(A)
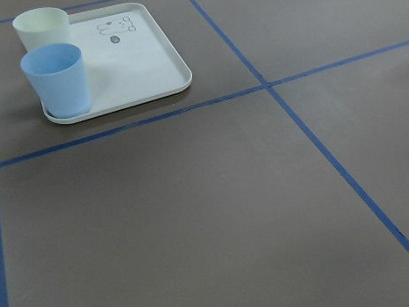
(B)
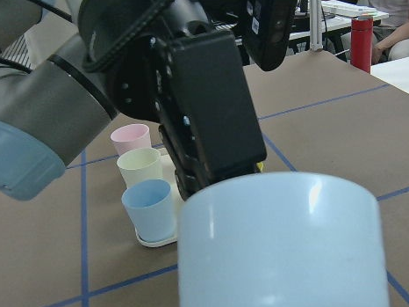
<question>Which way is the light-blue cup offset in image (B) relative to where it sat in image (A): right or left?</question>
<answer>Right</answer>
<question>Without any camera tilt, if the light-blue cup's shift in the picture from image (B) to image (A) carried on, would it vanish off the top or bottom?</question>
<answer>Top</answer>
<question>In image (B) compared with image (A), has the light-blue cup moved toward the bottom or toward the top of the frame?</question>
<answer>Toward the bottom</answer>
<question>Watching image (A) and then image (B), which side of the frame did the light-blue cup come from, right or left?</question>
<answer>Left</answer>
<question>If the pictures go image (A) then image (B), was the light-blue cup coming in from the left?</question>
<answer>Yes</answer>
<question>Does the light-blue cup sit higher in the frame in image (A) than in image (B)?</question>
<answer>Yes</answer>
